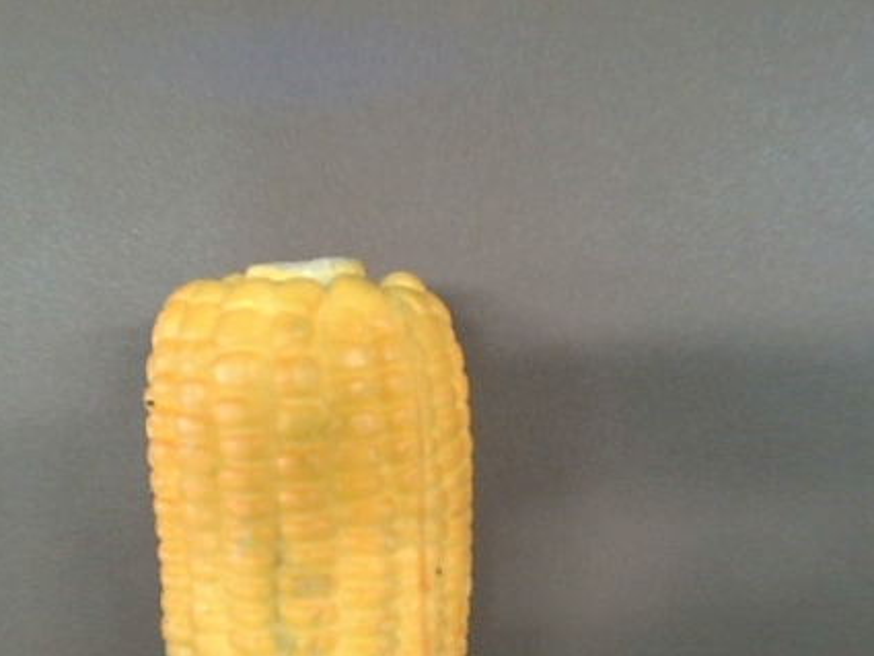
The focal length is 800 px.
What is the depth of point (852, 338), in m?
0.15
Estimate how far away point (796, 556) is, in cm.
16.0
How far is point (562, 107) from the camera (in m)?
0.15
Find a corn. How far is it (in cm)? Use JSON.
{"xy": [309, 426], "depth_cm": 10.8}
